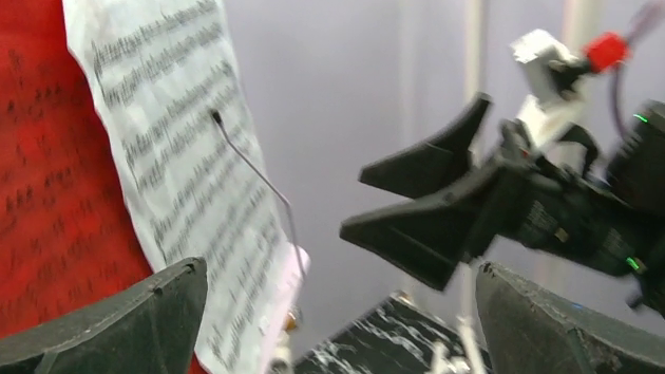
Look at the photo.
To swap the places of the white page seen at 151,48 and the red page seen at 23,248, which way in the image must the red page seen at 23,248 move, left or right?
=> Right.
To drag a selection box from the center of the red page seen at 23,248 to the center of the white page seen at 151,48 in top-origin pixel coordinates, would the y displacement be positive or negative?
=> Negative.
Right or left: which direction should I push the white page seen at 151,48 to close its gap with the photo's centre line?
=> Right.
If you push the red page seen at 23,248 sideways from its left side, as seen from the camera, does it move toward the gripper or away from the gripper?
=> Toward the gripper.
